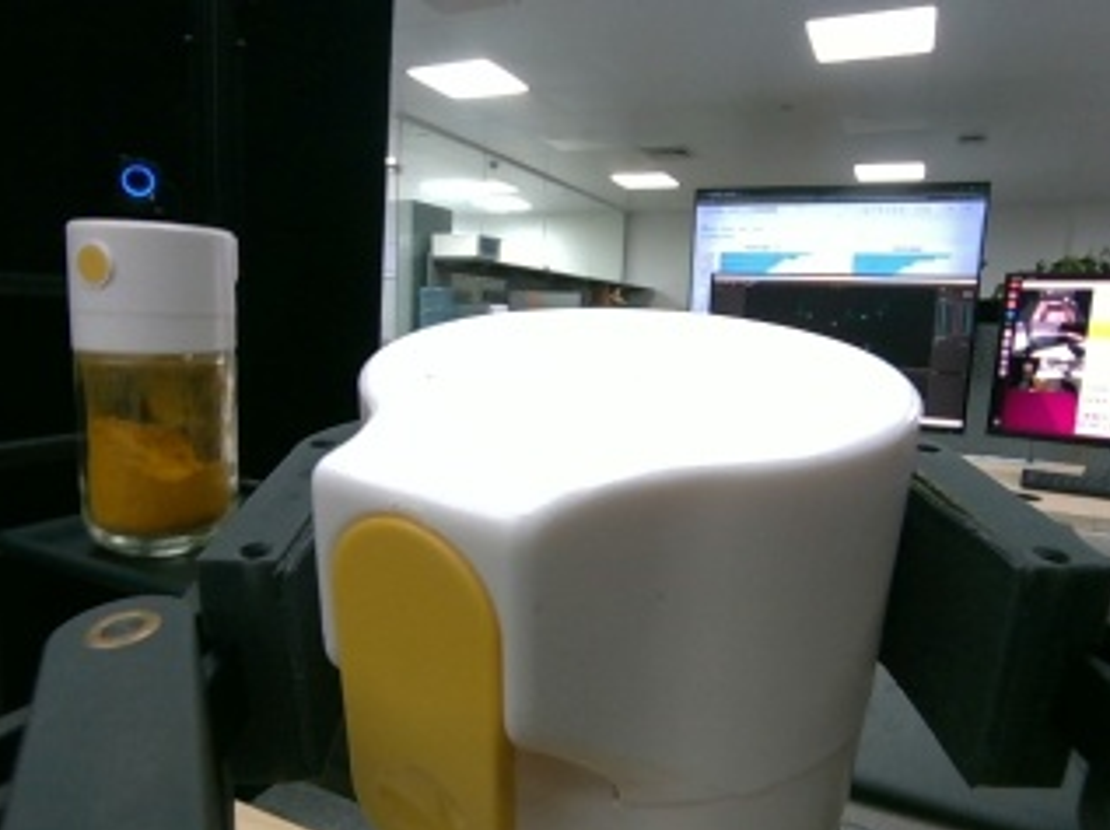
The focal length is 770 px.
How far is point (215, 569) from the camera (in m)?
0.07
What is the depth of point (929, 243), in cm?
371.9
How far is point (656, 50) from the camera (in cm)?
381.0
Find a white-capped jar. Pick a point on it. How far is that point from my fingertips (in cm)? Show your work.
Where the fingertips would meet: at (601, 465), depth ≈ 11.2 cm
White-capped jar: at (152, 271), depth ≈ 25.8 cm
Ahead = object depth - fingertip depth = 25.8 - 11.2 = 14.6 cm
Right of the fingertips ≈ -14.1 cm
Down from the fingertips ≈ -5.7 cm
Distance = sqrt(ahead^2 + right^2 + down^2) = sqrt(14.6^2 + (-14.1)^2 + (-5.7)^2) = 21.1 cm
